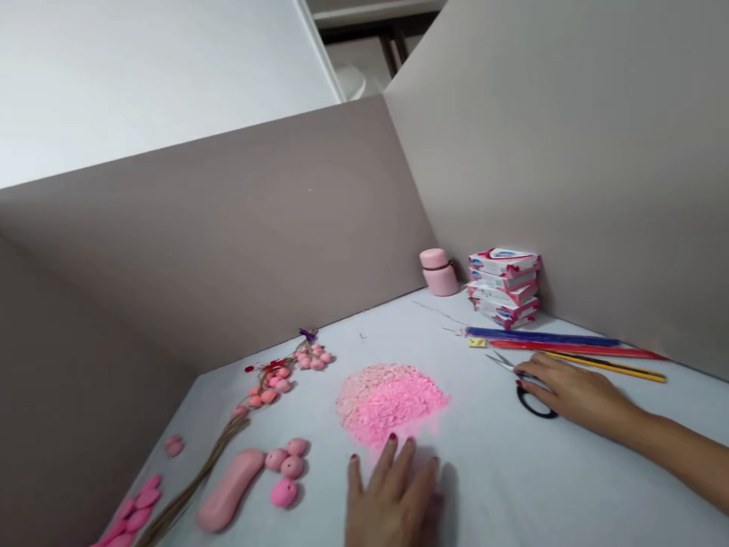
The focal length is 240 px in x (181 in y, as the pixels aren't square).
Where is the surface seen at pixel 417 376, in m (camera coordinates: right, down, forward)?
(0.092, 0.234, 0.399)

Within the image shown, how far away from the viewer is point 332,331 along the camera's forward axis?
0.639 m

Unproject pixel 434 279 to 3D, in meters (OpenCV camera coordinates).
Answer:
(0.187, 0.021, 0.624)

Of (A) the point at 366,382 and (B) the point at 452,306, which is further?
(B) the point at 452,306

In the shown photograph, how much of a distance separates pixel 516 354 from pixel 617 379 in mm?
118

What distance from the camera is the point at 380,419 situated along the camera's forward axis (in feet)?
1.116

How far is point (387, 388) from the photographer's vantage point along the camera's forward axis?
0.377m

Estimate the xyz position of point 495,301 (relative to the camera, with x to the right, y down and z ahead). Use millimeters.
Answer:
(250, 72, 441)

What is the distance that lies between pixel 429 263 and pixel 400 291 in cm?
16.3

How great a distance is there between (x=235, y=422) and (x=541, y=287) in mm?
637

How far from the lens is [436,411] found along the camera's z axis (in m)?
0.337

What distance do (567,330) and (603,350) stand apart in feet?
0.202

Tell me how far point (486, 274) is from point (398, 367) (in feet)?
0.914

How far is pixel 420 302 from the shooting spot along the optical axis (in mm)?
648

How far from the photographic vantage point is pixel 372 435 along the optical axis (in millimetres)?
325

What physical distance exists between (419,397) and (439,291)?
0.358 meters

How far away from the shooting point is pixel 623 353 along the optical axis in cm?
33.4

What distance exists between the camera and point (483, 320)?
49.6cm

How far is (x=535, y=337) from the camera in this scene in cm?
41.2
